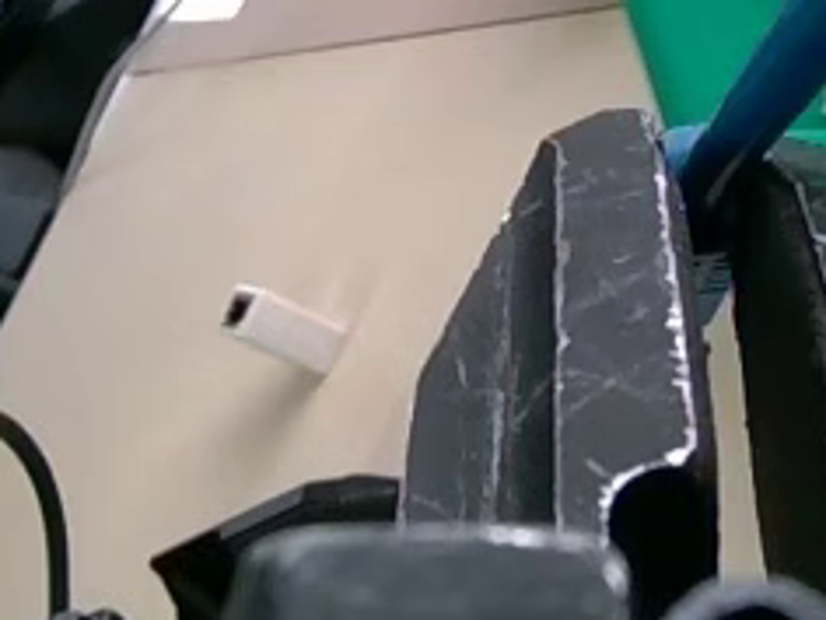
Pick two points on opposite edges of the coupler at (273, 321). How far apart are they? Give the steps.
Real size ≈ 3.8 cm
Edge pixels: (230, 301), (337, 352)
Size in the image = √((337 − 230)² + (352 − 301)²) = 119 px
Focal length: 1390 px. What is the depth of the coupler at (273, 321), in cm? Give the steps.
Distance = focal length × real size ÷ size in the image = 1390 × 3.8 ÷ 119 = 44.4 cm
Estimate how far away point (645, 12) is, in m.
0.292
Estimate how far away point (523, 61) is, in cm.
45.2
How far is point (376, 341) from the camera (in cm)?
43.9
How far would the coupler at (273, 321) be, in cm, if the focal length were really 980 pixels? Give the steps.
Distance = focal length × real size ÷ size in the image = 980 × 3.8 ÷ 119 = 31.3 cm
